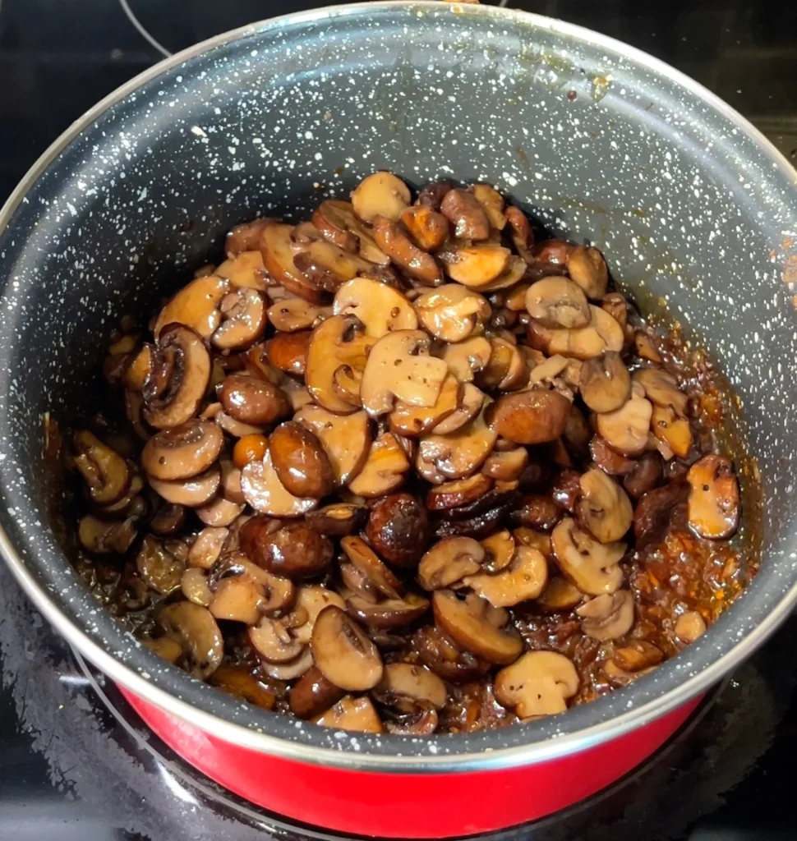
**The pale mushroom slice at pixel (338, 361) — how long is it, in cm?**
I make the pale mushroom slice at pixel (338, 361) about 2.9cm.

**Any idea how wide the dark seared mushroom at pixel (345, 652) is, in cm?**
Close to 1.6cm.

**How far does the sliced mushroom at pixel (175, 378) sit from the pale mushroom slice at pixel (338, 361), in cm?**
roughly 4.9cm

